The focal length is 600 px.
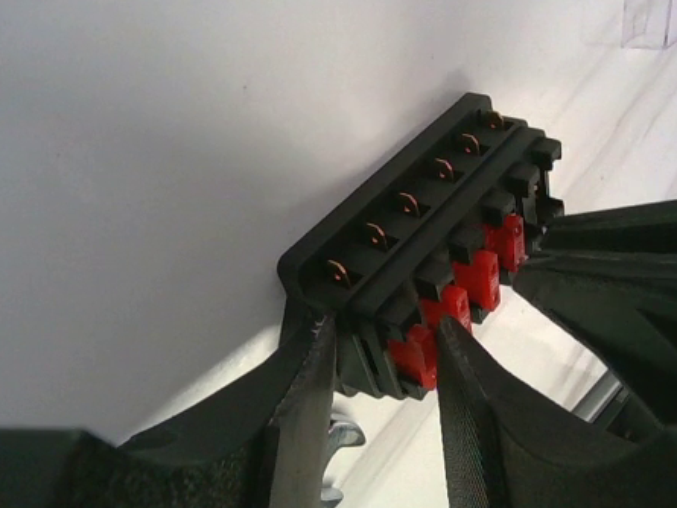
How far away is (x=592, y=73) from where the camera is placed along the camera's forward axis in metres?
0.27

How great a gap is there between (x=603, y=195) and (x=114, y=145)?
0.28 metres

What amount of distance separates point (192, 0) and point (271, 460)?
0.09 metres

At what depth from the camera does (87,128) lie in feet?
0.36

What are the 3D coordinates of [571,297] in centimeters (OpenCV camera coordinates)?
(5.8, 1.1, 14.5)

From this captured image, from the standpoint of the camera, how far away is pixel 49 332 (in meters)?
0.11

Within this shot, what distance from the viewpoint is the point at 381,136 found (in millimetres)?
168

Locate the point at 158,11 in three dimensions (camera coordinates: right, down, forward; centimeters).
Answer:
(-3.3, -4.5, 11.3)

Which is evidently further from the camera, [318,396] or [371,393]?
[371,393]

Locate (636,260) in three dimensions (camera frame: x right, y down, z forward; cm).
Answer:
(6.9, 0.2, 13.3)

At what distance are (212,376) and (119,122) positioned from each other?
0.210 ft

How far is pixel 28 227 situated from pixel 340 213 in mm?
76

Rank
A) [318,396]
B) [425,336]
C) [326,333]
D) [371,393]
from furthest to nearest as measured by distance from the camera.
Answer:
[371,393], [425,336], [326,333], [318,396]

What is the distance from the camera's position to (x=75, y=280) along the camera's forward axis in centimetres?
11.5

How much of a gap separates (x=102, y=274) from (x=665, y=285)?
0.12 meters

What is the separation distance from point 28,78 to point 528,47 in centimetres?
17.6

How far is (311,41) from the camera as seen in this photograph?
0.461 ft

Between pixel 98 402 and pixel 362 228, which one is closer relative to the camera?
pixel 98 402

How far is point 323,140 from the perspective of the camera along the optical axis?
15.3 cm

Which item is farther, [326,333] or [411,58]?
[411,58]

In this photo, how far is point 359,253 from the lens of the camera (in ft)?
0.51

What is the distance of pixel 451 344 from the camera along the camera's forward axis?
0.12m

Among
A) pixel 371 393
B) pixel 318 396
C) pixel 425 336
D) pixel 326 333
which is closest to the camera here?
pixel 318 396
